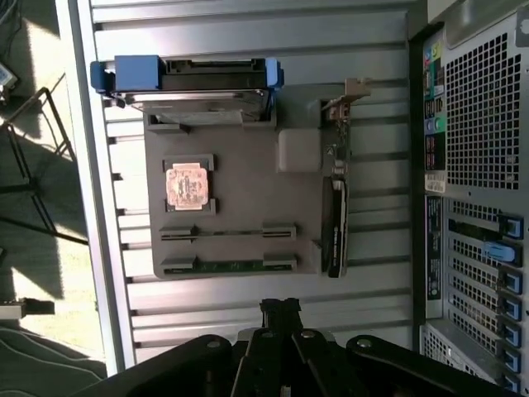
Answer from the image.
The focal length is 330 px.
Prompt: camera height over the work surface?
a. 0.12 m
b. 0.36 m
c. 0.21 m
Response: b

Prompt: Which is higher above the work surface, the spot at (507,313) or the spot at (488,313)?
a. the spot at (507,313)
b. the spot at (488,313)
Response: a

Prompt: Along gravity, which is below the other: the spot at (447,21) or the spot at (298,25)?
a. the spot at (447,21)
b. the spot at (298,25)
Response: b

